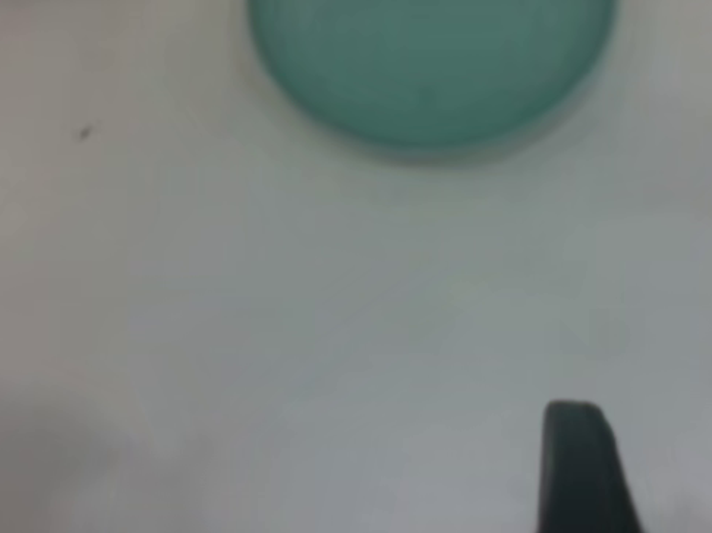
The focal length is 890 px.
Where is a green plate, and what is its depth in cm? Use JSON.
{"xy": [434, 16], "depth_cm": 49.7}
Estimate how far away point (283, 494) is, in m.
0.426
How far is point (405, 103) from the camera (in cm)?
48.2
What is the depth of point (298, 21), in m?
0.501
